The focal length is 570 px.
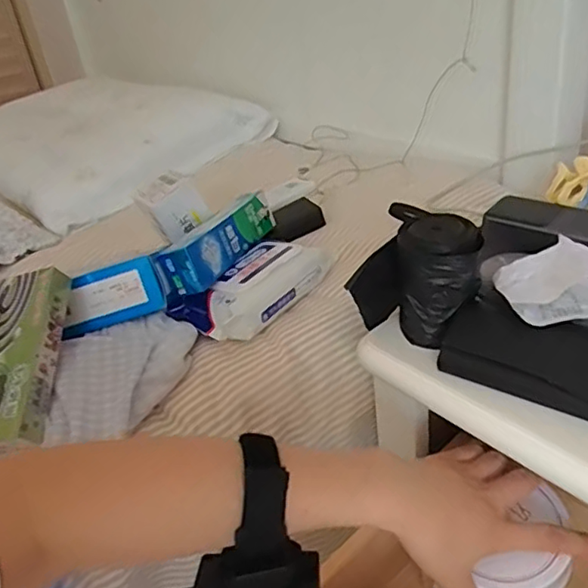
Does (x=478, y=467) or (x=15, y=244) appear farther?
(x=15, y=244)

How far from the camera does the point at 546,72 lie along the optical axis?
0.585 metres

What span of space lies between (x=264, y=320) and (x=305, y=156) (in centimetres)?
42.1

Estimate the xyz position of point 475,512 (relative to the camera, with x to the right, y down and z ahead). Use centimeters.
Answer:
(11.2, 13.4, 35.4)

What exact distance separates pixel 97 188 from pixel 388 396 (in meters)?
0.626

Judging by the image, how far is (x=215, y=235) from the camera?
0.555 metres

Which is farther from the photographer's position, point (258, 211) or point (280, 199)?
point (280, 199)

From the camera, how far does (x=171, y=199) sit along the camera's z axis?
0.580 meters

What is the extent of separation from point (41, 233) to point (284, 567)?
0.635 metres

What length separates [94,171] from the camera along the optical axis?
2.893ft

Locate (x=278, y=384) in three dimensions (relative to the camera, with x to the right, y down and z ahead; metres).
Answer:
(-0.013, 0.078, 0.495)

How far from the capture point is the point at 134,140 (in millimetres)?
903

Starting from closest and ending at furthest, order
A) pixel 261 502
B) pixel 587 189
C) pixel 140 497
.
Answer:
1. pixel 140 497
2. pixel 261 502
3. pixel 587 189

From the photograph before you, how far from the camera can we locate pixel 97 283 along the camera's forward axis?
0.516 metres

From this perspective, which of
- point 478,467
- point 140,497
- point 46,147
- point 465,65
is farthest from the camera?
point 46,147

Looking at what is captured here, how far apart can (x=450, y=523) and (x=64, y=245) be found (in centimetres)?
63.0

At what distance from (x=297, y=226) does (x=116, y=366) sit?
0.976 ft

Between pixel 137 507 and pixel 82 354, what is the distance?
0.805ft

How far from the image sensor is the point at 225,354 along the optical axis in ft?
1.656

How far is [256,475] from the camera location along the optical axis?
0.296m

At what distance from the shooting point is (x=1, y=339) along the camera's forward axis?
0.463m

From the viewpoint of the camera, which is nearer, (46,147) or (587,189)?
(587,189)

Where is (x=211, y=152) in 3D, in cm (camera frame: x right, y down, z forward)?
(-14.2, -24.3, 97.3)
